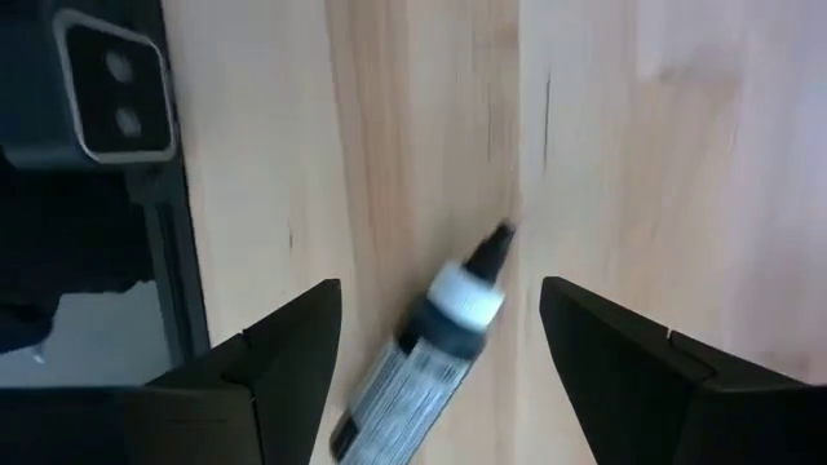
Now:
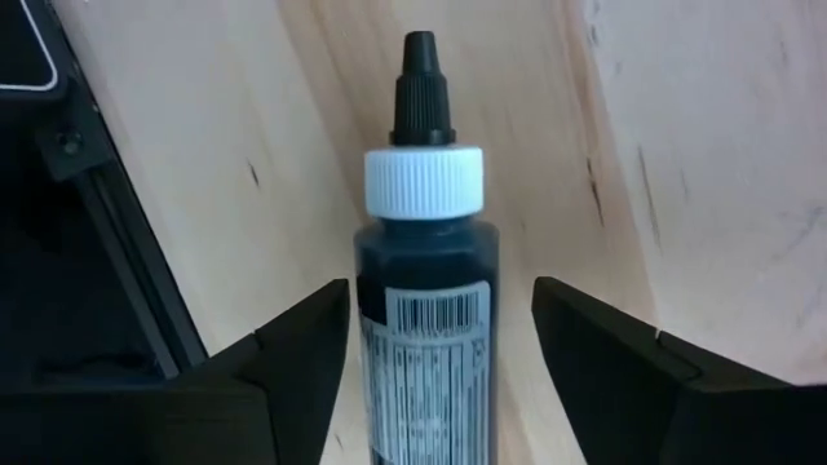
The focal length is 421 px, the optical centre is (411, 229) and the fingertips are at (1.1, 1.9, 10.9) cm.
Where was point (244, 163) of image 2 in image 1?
[290, 235]
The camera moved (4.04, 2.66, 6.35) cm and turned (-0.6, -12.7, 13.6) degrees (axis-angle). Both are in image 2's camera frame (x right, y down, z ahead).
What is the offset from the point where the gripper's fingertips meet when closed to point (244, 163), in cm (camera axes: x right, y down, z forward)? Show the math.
In image 1: (290, 235)
Lens distortion: small
Without the rotation = (290, 235) rotated by (0.6, 12.7, -13.6) degrees = (390, 247)
Shift in x = 390 − 244 = 146 px
Pixels from centre = 390 − 411 = -21 px
Depth = (focal length × move right − pixels from centre × move ahead) ÷ shift = (421 × 4.04 − (-21) × 6.35) ÷ 146 = (1700.84 − (-133.35)) ÷ 146 = 1834.19 ÷ 146 = 12.6 cm
Right of the camera = (x − centre x) × depth ÷ focal length = (244 − 411) × 12.6 ÷ 421 = -5.0 cm
Down from the camera = (y − centre y) × depth ÷ focal length = (163 − 229) × 12.6 ÷ 421 = -2.0 cm
Offset = (right, down, depth) − fingertips = (-5.0, -2.0, 12.6) − (1.1, 1.9, 10.9) = (-6.1, -3.9, 1.7) cm
Would closing now pinch that exact spot? no
